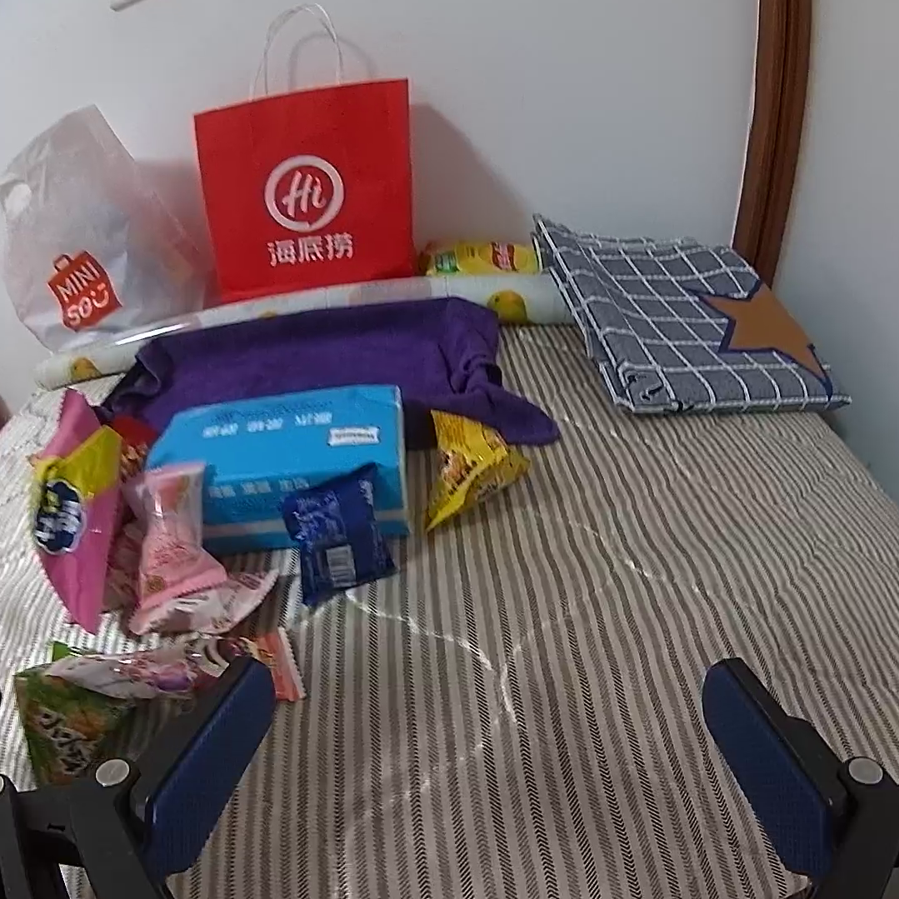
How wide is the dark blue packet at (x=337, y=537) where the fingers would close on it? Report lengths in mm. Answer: The real width of the dark blue packet at (x=337, y=537) is roughly 42 millimeters.
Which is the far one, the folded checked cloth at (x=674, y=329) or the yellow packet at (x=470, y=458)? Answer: Of the folded checked cloth at (x=674, y=329) and the yellow packet at (x=470, y=458), the one farther from the camera is the folded checked cloth.
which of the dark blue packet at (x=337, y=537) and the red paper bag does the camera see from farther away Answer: As for the dark blue packet at (x=337, y=537) and the red paper bag, the farther away is the red paper bag.
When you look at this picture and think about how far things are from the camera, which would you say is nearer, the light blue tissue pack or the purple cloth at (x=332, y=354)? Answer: Out of the light blue tissue pack and the purple cloth at (x=332, y=354), closest to the camera is the light blue tissue pack.
